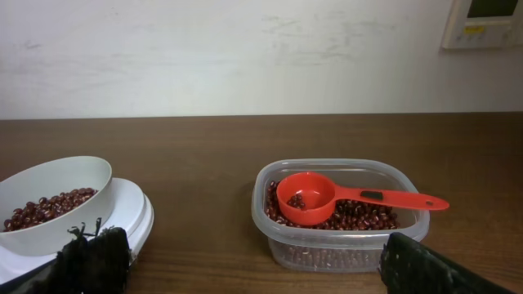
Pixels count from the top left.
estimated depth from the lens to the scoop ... 11 in.
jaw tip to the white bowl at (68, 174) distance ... 13 in.
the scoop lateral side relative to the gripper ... Right.
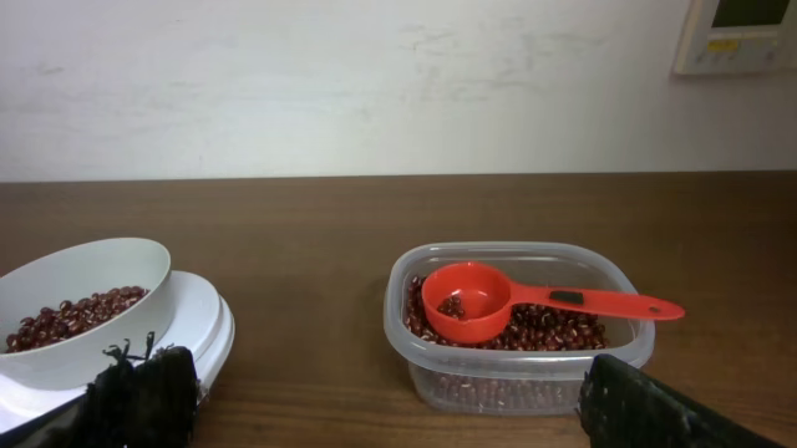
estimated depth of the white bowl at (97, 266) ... 13 in.
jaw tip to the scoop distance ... 8 in.
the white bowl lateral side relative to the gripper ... Left.
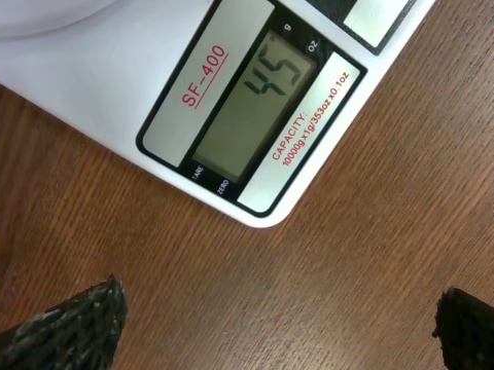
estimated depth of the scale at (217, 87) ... 5 in.
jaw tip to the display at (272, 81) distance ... 3 in.
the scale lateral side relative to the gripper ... Left.
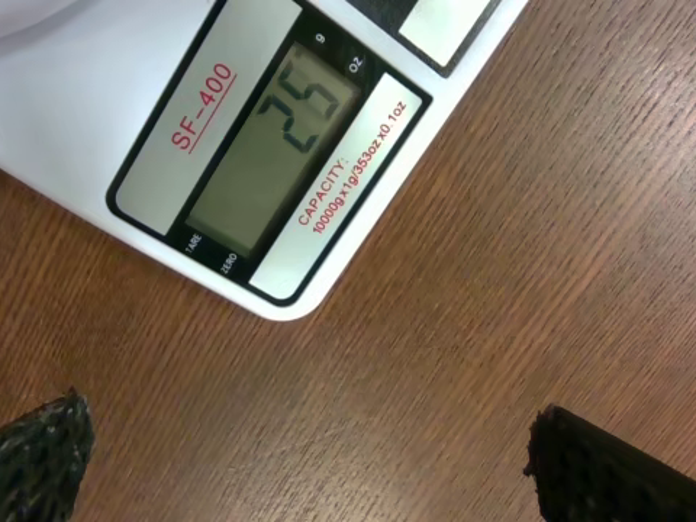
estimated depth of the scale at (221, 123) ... 5 in.
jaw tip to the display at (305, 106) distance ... 3 in.
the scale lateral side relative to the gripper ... Left.
